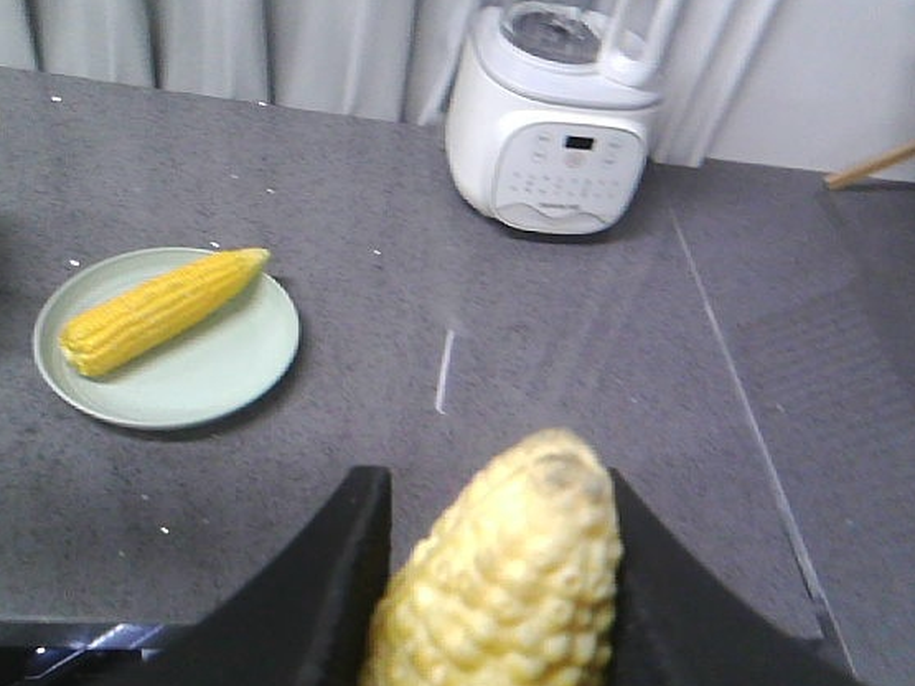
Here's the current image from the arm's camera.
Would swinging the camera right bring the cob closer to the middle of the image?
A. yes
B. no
B
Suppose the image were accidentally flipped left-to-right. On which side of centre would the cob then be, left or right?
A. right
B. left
A
